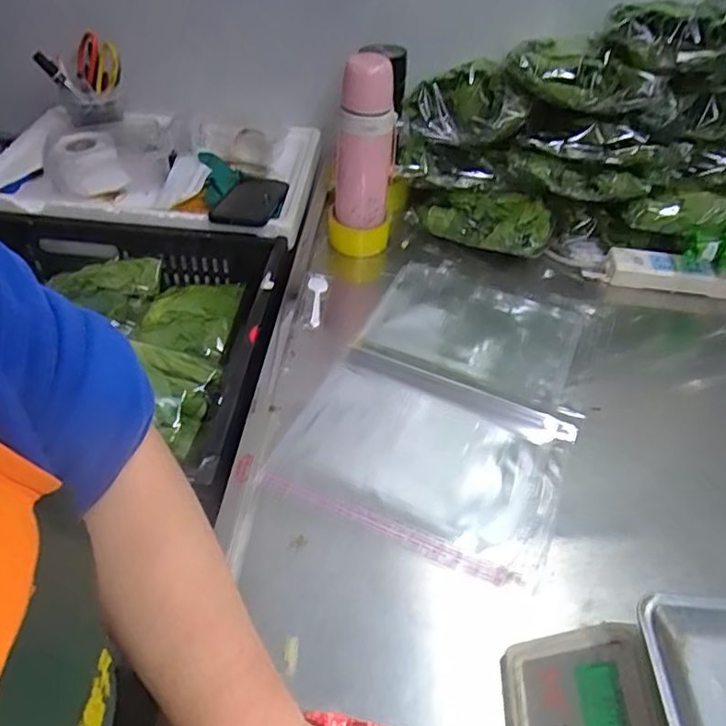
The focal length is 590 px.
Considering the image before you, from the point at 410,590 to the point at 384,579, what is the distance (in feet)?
0.079

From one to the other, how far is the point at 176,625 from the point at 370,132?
57.0 centimetres

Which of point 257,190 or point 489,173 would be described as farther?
point 257,190

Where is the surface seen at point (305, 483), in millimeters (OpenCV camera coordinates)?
(-55, 114, 560)

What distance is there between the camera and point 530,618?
1.635 ft

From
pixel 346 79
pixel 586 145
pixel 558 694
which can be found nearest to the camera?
pixel 558 694

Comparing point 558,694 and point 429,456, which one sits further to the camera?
point 429,456

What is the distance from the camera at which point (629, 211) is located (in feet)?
2.659

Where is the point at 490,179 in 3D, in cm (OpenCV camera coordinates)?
(17.9, -25.7, 83.4)

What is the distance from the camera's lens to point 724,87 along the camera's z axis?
0.749m

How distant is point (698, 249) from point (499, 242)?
0.247m

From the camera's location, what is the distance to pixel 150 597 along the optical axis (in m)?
0.318

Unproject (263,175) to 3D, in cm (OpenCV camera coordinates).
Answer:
(-15.2, -28.8, 90.6)

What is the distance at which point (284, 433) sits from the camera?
588 mm

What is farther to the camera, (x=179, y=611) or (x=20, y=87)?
(x=20, y=87)

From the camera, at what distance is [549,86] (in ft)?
2.363

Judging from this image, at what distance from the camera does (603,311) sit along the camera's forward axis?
86.9cm

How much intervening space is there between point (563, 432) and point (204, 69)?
0.738 metres

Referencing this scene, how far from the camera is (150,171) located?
87.0cm

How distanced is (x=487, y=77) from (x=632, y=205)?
26.3 cm

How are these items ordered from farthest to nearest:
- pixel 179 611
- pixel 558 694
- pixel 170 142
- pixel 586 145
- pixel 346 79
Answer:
1. pixel 170 142
2. pixel 586 145
3. pixel 346 79
4. pixel 558 694
5. pixel 179 611

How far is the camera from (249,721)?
1.049 feet

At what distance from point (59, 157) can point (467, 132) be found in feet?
1.857
